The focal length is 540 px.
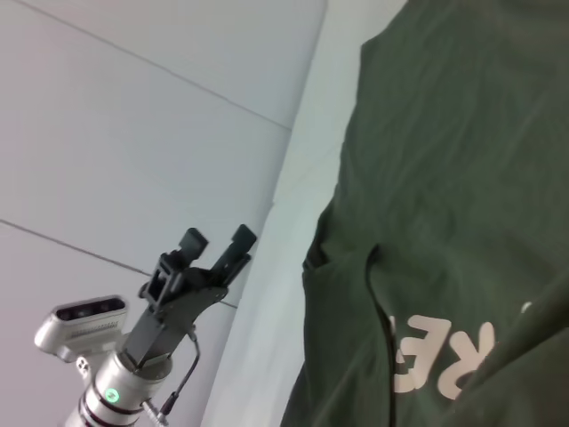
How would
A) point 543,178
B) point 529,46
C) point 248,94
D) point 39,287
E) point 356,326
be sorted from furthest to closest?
point 248,94 > point 39,287 > point 356,326 > point 529,46 > point 543,178

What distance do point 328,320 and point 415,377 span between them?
6.11 inches

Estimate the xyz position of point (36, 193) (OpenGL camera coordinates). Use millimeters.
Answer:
(-418, 37, -896)

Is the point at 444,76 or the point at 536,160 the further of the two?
the point at 444,76

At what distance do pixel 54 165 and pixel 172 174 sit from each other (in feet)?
0.645

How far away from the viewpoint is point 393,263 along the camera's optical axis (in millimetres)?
447

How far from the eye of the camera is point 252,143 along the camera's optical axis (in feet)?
3.541

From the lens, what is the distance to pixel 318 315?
50.6 centimetres

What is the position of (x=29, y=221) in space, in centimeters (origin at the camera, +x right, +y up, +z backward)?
(-42.1, -1.0, -88.1)

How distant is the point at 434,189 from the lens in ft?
1.453

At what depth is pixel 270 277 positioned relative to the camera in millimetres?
831

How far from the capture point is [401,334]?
0.374 meters

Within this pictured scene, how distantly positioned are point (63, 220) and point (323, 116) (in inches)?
18.36

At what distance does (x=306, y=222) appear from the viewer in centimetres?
76.7

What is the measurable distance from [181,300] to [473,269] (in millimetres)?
258

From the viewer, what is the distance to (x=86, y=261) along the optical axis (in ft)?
2.948

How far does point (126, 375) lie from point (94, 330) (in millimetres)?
65

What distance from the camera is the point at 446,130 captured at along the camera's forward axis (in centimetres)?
46.4

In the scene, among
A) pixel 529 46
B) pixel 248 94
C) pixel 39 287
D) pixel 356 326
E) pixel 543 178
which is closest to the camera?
pixel 543 178

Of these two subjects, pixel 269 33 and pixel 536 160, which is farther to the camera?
pixel 269 33

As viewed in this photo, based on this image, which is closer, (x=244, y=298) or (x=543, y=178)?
(x=543, y=178)

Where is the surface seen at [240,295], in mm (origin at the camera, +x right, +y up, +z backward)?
(-89, -145, -978)

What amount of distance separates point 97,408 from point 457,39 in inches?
18.98
